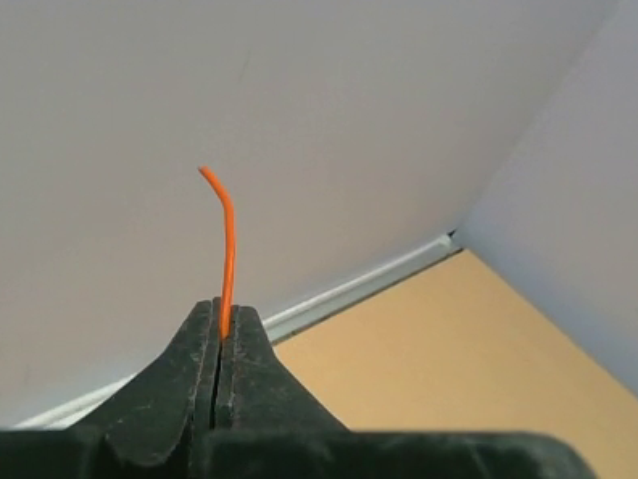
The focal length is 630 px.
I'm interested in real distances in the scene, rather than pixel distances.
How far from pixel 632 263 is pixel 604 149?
0.146m

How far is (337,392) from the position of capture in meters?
0.662

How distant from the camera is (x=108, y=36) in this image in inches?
12.41

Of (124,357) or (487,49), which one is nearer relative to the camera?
(124,357)

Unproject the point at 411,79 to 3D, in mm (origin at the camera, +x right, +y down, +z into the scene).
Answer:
(79, -139, 562)

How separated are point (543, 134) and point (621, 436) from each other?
380 mm

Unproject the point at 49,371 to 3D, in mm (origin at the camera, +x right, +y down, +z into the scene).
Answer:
(-222, 109, 496)

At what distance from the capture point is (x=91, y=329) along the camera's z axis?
0.493 metres

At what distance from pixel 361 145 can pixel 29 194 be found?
31.6 cm

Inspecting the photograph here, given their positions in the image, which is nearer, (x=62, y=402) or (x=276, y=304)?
(x=62, y=402)

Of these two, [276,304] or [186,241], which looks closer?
[186,241]

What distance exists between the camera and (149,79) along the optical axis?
1.165ft

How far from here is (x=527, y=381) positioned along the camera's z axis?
0.777 m

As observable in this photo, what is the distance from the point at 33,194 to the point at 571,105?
68.3 cm

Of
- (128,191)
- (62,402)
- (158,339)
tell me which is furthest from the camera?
(158,339)

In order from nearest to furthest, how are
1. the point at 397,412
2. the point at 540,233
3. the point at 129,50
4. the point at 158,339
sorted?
the point at 129,50 < the point at 158,339 < the point at 397,412 < the point at 540,233

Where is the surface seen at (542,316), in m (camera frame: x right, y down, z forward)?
(0.298, 0.104, 0.882)

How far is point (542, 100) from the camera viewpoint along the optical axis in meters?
0.825

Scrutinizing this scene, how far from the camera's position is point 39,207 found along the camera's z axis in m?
0.364

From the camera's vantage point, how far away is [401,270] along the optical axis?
0.862 metres

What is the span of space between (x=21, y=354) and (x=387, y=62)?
1.196 ft

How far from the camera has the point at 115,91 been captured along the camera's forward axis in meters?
0.344

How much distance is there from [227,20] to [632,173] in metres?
0.604
